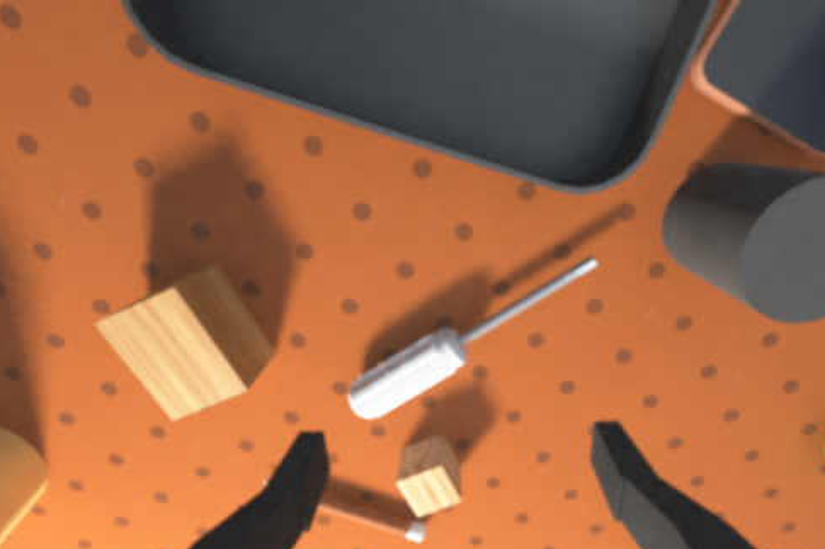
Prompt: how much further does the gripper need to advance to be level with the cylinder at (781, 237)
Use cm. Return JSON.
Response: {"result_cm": 5.3}

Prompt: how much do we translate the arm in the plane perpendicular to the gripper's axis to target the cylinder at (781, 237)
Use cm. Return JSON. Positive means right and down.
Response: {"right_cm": 10.9, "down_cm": -4.1}

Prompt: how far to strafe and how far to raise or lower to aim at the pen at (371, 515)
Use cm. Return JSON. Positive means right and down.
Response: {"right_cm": -5.0, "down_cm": 13.8}

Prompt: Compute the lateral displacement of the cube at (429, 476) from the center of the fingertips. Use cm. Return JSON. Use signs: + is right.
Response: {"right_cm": -1.4}

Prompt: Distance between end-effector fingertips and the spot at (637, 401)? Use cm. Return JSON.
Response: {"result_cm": 16.4}

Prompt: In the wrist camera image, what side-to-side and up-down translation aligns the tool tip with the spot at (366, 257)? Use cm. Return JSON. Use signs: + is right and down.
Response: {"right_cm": -4.2, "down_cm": -1.7}

